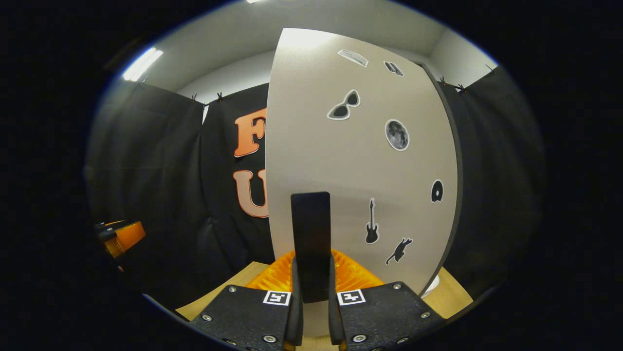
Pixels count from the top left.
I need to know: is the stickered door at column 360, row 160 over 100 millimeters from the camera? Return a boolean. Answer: True
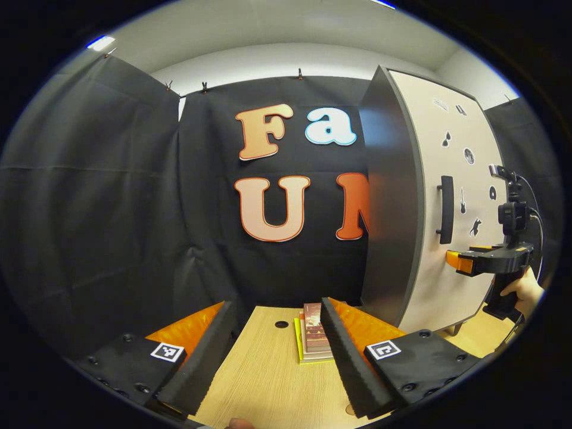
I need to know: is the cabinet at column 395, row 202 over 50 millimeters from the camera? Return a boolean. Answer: True
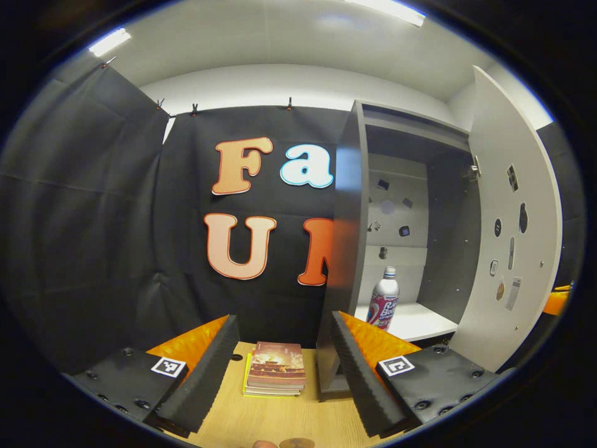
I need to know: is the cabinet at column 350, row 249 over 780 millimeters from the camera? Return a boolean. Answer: False
